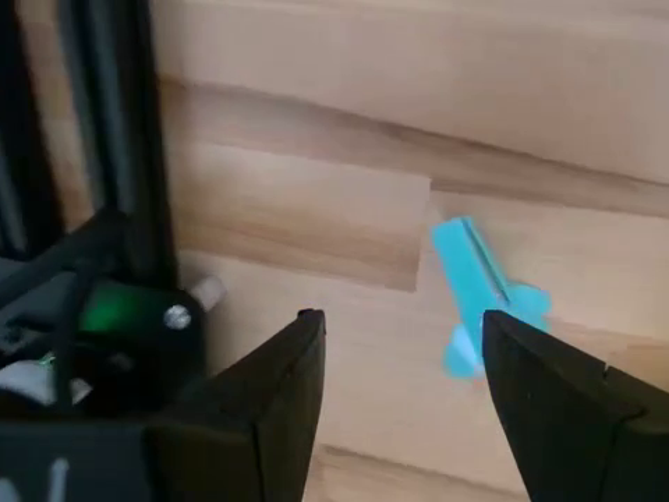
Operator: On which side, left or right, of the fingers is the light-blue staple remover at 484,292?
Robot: Right.
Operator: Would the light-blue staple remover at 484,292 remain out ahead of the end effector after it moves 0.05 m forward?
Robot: No
